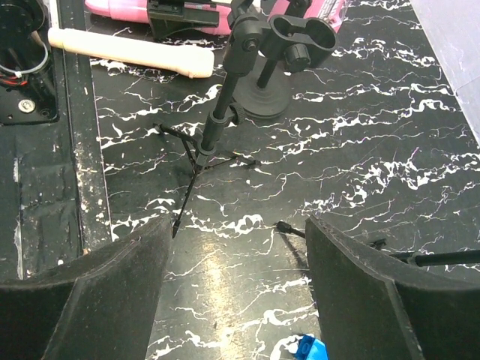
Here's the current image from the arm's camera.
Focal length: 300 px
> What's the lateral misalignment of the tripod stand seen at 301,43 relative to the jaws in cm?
4.1 centimeters to the right
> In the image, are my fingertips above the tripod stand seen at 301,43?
no
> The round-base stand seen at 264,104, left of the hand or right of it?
right
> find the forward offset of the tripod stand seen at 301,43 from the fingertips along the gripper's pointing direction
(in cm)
11.1 centimeters
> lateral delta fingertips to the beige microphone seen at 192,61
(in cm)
7.1 centimeters to the left
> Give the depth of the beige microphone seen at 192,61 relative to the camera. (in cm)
43.9 centimeters
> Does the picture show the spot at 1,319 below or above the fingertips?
below
